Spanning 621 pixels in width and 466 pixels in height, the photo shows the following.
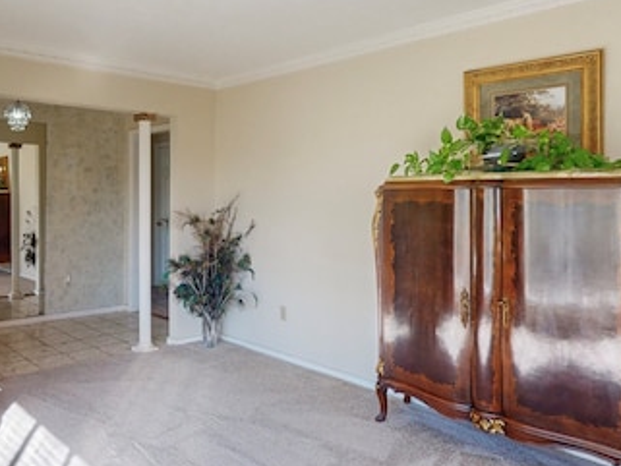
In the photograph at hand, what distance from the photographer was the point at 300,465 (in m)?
3.07

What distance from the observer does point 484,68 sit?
3535 mm

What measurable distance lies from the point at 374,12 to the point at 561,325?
2.09m

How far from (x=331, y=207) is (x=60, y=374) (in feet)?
8.08

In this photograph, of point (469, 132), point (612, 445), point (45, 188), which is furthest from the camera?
point (45, 188)

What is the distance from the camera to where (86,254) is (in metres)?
6.60

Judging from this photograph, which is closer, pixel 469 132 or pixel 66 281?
pixel 469 132

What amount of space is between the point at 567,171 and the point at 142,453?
258cm

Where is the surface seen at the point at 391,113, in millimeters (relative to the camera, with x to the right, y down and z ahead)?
(561, -853, 4052)

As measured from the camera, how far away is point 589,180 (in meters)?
2.68

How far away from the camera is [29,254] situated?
7699 millimetres

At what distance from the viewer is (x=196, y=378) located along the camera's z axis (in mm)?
4431

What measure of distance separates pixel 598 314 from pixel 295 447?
1.69 m

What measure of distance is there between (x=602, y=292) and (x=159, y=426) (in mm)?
2498

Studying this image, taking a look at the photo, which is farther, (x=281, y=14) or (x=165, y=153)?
(x=165, y=153)

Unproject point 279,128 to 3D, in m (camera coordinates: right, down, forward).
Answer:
(-0.28, -0.91, 4.90)

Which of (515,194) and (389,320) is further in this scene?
(389,320)

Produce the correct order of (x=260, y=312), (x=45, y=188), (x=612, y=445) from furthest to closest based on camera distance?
(x=45, y=188) → (x=260, y=312) → (x=612, y=445)

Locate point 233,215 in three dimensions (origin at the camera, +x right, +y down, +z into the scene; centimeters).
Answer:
(-74, -18, 540)

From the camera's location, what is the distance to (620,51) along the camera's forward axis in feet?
9.93

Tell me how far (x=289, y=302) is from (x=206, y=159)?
163 cm

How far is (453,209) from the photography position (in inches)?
123

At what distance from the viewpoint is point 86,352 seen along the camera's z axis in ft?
16.6
